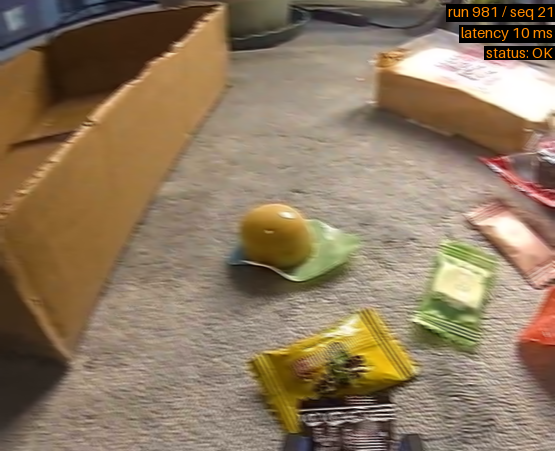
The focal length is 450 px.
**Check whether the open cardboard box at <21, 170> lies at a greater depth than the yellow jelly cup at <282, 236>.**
yes

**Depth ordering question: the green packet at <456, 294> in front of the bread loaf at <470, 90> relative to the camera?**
yes

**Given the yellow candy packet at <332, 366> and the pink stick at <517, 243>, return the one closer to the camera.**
the yellow candy packet

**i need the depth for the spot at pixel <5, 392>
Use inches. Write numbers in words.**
six inches

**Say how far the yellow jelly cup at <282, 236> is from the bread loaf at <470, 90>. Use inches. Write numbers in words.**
six inches

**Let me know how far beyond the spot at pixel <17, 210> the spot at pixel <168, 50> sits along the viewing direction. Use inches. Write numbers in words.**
eight inches

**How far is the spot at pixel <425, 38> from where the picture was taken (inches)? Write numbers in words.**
eleven inches

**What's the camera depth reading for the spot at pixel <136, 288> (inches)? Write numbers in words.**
seven inches

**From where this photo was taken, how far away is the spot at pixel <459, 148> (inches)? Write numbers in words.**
ten inches

